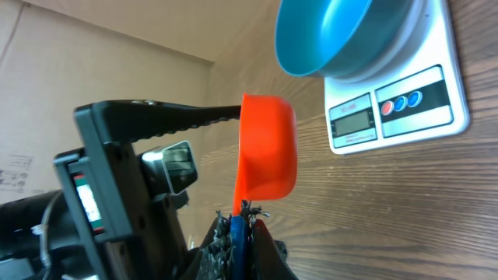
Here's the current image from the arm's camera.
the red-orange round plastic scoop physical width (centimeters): 2.7
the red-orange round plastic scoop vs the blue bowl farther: blue bowl
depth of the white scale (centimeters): 25.7
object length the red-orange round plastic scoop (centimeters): 4.9
